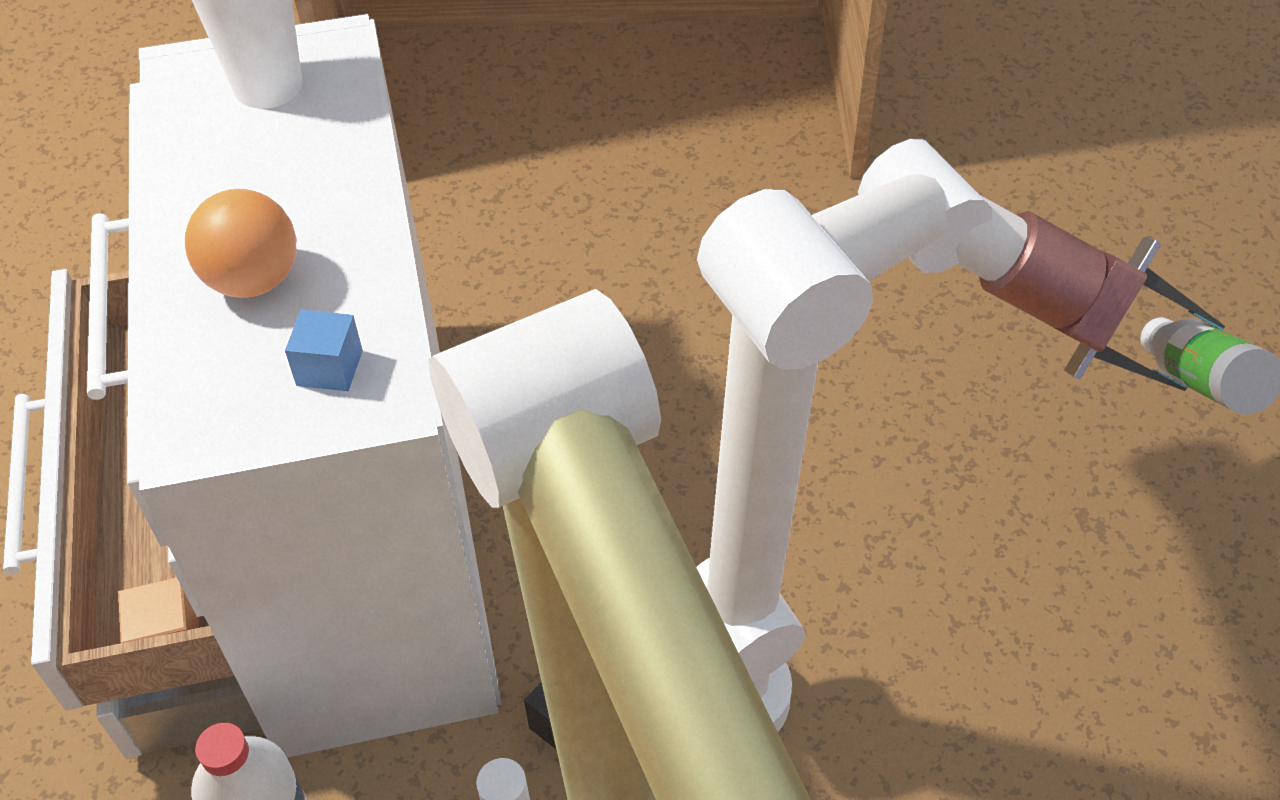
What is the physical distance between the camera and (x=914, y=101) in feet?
5.053

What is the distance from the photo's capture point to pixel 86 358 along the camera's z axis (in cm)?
115.3

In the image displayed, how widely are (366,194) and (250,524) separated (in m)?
0.240

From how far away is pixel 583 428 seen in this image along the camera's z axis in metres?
0.572

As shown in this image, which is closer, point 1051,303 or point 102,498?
point 1051,303

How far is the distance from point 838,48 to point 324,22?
638mm

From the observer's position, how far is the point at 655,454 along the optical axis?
1.251 m

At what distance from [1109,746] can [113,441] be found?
0.812 m

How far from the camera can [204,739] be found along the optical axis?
2.932ft

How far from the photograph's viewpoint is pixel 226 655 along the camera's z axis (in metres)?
0.954

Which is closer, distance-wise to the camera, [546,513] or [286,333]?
[546,513]

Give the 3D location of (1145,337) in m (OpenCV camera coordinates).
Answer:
(0.397, -0.049, 1.120)

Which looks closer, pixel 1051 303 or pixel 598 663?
pixel 598 663

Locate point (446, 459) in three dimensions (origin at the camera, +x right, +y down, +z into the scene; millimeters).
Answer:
(-116, 36, 853)

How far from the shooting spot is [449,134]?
1523 millimetres

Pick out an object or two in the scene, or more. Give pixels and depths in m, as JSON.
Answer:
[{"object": "ball", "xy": [240, 243], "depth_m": 0.846}]

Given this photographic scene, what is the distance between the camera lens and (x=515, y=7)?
1.640 meters

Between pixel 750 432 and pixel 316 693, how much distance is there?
0.409 m
